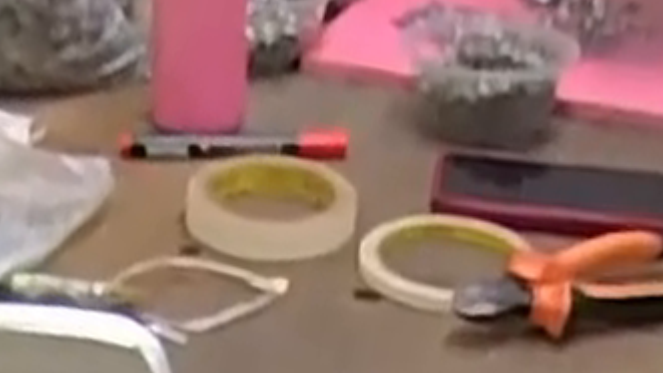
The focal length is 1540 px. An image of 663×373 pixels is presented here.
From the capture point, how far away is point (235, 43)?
1189 millimetres

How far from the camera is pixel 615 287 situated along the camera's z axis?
82.6cm

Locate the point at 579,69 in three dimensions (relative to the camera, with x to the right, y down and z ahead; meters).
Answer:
(0.163, -0.078, 1.046)

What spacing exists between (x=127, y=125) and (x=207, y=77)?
0.744 feet

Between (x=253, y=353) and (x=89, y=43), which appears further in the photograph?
(x=89, y=43)

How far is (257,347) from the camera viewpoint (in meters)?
0.781

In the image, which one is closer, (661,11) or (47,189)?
(47,189)

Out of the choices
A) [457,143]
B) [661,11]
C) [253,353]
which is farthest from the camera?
[661,11]

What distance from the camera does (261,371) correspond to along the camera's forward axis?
75.2 centimetres

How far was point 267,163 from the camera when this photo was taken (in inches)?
37.28

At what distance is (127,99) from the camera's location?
105.5cm

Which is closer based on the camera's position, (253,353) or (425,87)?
(253,353)

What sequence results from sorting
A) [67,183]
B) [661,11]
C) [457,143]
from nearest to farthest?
[67,183]
[457,143]
[661,11]

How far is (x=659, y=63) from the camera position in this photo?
1.141 meters

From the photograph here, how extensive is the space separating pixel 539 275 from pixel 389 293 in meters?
0.081

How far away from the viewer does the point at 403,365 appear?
30.57 inches

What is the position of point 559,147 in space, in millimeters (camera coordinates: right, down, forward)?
(146, -26, 1022)

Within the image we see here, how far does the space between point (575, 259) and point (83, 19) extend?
396 millimetres

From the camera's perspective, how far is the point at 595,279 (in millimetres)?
821

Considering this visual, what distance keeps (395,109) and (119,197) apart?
0.704 ft

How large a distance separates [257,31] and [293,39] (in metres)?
0.027

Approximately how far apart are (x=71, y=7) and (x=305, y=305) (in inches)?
12.65

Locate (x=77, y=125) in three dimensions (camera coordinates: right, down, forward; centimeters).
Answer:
(-16.9, -4.0, 101.8)
